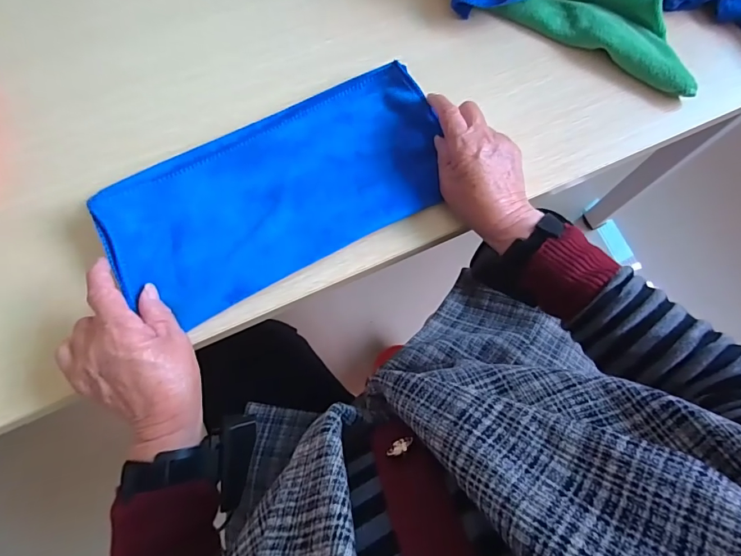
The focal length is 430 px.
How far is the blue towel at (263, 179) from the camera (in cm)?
41.0
